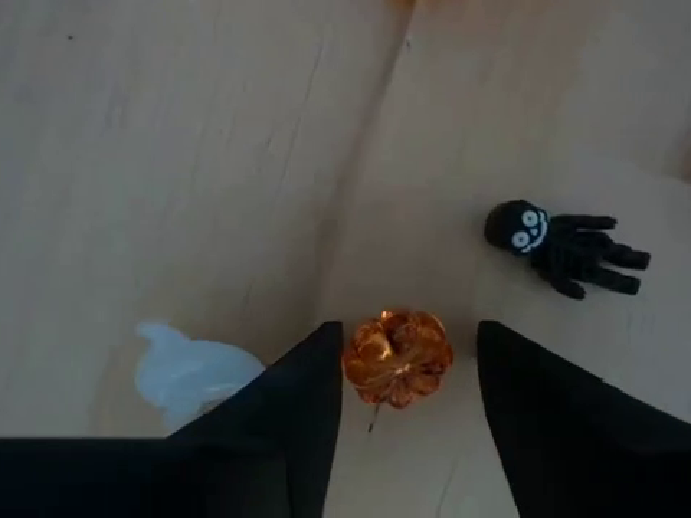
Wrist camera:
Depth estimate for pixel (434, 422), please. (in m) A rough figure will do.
0.11 metres, roughly.
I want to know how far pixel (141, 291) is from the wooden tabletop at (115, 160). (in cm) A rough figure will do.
approx 3 centimetres
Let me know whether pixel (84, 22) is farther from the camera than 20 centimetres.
No
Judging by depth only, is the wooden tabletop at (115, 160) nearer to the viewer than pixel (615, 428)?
No
